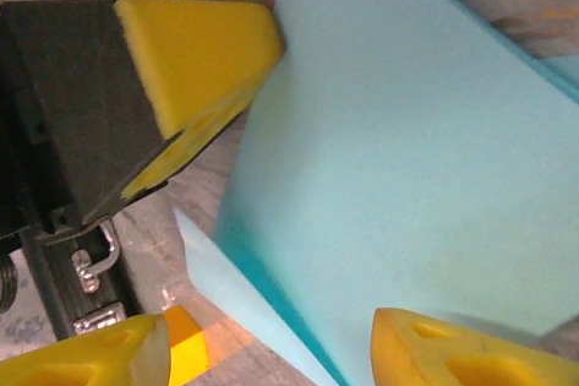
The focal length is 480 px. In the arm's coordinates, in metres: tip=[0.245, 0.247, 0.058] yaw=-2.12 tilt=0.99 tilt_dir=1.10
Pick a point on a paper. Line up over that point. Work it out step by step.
Paper: at (415, 174)
Where the gripper would land: (418, 252)
Offset right in the image ~ -0.004 m
Offset up in the image ~ 0.020 m
Image right, in the arm's axes = (cos(yaw), sin(yaw)) = (cos(-2.12), sin(-2.12)) = (-0.522, -0.853)
Image up, in the arm's axes = (-sin(yaw), cos(yaw)) = (0.853, -0.522)
Move = offset right * image right + offset up * image up = -0.004 * (-0.522, -0.853) + 0.020 * (0.853, -0.522) = (0.019, -0.007) m
Goal = tip + move = (0.245, 0.247) + (0.019, -0.007) = (0.264, 0.240) m
Distance to move = sqrt(0.019**2 + (-0.007)**2) = 0.02025 m
Already lined up (within 0.02 m)? 0.02025 >= 0.02, so no
